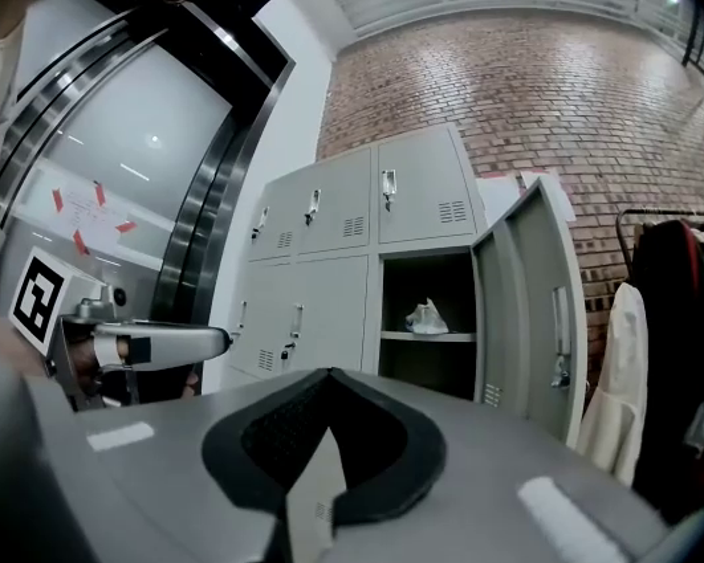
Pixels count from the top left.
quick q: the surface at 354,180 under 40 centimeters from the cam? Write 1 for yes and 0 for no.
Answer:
0
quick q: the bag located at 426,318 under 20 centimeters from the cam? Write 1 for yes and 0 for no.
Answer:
0
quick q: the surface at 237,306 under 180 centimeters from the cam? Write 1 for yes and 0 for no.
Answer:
1
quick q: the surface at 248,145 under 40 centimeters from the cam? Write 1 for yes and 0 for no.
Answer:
0
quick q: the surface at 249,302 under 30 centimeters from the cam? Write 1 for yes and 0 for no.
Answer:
0
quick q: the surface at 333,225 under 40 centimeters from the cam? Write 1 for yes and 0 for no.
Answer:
0
